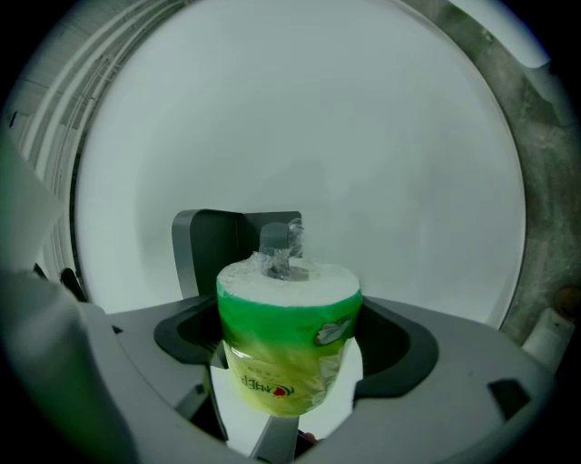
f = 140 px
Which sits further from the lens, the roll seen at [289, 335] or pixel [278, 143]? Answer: pixel [278, 143]
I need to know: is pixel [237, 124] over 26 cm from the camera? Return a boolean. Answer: False
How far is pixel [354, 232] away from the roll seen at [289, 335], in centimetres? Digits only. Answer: 15.3
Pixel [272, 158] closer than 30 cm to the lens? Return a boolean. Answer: True
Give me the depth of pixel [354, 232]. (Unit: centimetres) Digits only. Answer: 16.5
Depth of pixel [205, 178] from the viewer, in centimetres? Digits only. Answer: 18.3
